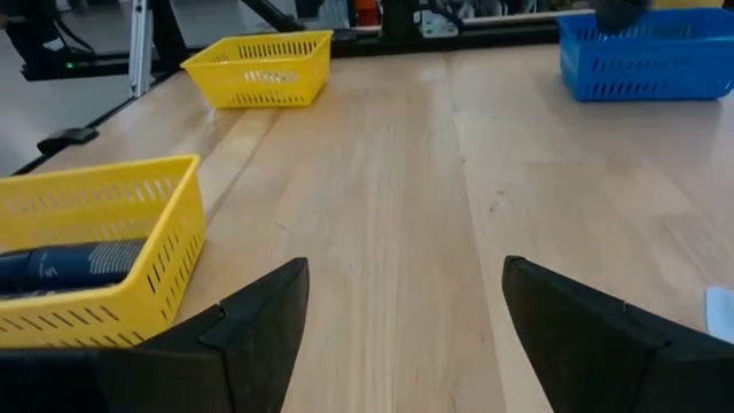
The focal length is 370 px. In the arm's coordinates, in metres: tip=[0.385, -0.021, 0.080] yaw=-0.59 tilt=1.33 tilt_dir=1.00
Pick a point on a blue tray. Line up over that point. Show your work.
Blue tray: at (666, 61)
Going straight down, the gripper lands at: (412, 412)
Gap right in the picture ≈ 0.249 m
Gap up in the picture ≈ 0.258 m
Picture right, in the arm's axes = (cos(yaw), sin(yaw)) = (cos(-0.59), sin(-0.59)) = (0.831, -0.556)
Picture up, in the arm's axes = (-sin(yaw), cos(yaw)) = (0.556, 0.831)
Move = gap right * picture right + gap up * picture up = 0.249 * (0.831, -0.556) + 0.258 * (0.556, 0.831) = (0.350, 0.076) m
Target = tip + move = (0.385, -0.021) + (0.350, 0.076) = (0.735, 0.055) m
Length of the move = sqrt(0.350^2 + 0.076^2) = 0.358 m
Lined up before the move (within 0.02 m)? 0.358 >= 0.02, so no
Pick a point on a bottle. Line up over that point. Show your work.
Bottle: at (83, 265)
Going straight down, the gripper lands at: (412, 412)
Gap right in the picture ≈ -0.181 m
Gap up in the picture ≈ 0.075 m
Picture right, in the arm's axes = (cos(yaw), sin(yaw)) = (cos(-0.59), sin(-0.59)) = (0.831, -0.556)
Picture up, in the arm's axes = (-sin(yaw), cos(yaw)) = (0.556, 0.831)
Move = gap right * picture right + gap up * picture up = -0.181 * (0.831, -0.556) + 0.075 * (0.556, 0.831) = (-0.109, 0.163) m
Target = tip + move = (0.385, -0.021) + (-0.109, 0.163) = (0.276, 0.142) m
Length of the move = sqrt((-0.109)^2 + 0.163^2) = 0.196 m
Lined up before the move (within 0.02 m)? 0.196 >= 0.02, so no
